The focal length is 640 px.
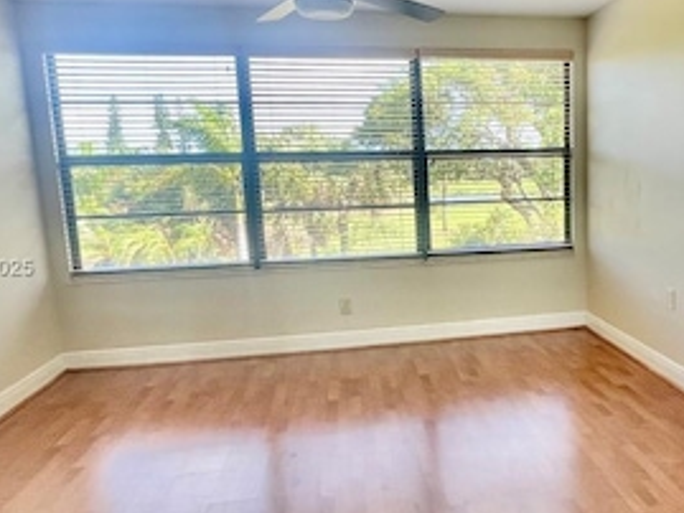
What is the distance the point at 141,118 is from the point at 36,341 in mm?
1577

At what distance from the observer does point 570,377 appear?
379cm

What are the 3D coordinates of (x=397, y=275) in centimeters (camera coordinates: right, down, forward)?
(46, 15, 490)

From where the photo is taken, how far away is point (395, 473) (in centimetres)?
286

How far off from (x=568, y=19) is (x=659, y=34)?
4.24 feet

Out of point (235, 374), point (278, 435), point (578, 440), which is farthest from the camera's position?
point (235, 374)

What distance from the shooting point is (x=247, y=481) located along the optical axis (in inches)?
118

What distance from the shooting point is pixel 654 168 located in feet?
11.8

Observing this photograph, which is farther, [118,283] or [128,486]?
[118,283]

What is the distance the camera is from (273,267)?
4.95 meters

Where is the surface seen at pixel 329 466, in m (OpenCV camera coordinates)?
(-0.02, 0.96, 3.04)

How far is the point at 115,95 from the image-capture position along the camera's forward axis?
486 cm

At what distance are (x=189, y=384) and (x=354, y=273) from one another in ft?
4.32

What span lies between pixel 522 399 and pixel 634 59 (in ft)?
7.45

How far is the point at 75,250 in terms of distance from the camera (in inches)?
197

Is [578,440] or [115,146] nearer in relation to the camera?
[578,440]

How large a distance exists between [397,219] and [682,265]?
2.21 meters

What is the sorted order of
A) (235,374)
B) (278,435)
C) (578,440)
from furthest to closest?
(235,374), (278,435), (578,440)

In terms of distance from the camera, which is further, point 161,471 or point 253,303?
point 253,303

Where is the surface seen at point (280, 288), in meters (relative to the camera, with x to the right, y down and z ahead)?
(-0.37, 0.24, 4.97)

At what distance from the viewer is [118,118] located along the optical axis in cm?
487

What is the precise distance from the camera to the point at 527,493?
2500 millimetres

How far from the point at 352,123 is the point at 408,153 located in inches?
17.6
